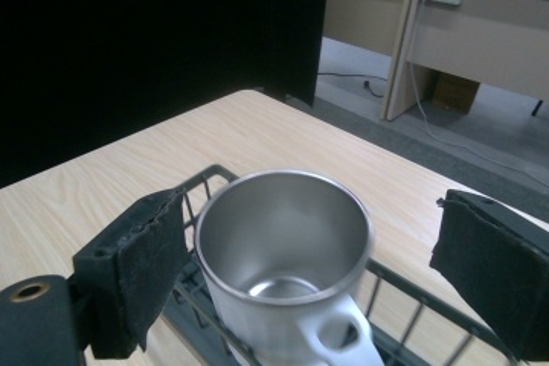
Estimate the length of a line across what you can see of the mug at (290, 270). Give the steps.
Physical size ≈ 6.8 cm
Edges: (205, 277), (365, 265)
Apparent size = √((365 - 205)² + (277 - 265)²) = 160 px
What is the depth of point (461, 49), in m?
1.40
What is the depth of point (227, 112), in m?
0.55
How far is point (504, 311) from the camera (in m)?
0.07
